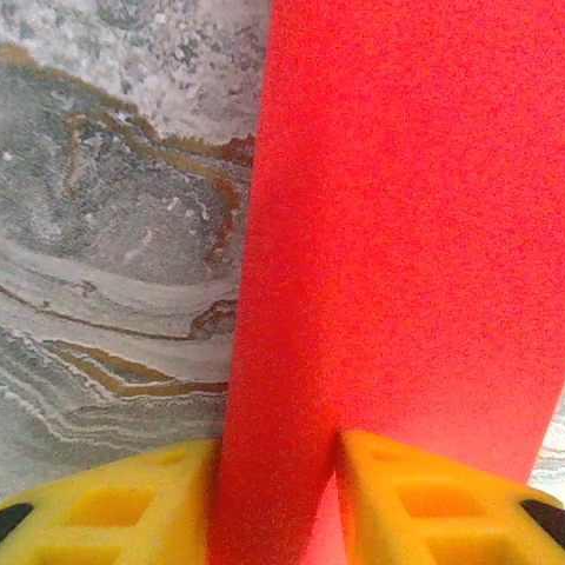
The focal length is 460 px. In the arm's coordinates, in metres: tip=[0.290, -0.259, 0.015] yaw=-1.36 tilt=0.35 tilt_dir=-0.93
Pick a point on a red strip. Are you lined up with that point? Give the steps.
Red strip: pixel (444, 179)
Where the gripper would land: (272, 456)
Error right in the image ~ 0.030 m
Error up in the image ~ 0.054 m
Image right, in the arm's axes = (cos(yaw), sin(yaw)) = (cos(-1.36), sin(-1.36)) = (0.209, -0.978)
Image up, in the arm's axes = (-sin(yaw), cos(yaw)) = (0.978, 0.209)
Move = error right * image right + error up * image up = 0.030 * (0.209, -0.978) + 0.054 * (0.978, 0.209) = (0.059, -0.018) m
Target = tip + move = (0.290, -0.259) + (0.059, -0.018) = (0.349, -0.277) m
Distance to move = sqrt(0.059**2 + (-0.018)**2) = 0.062 m
Lined up (within 0.02 m)? 0.062 >= 0.02, so no
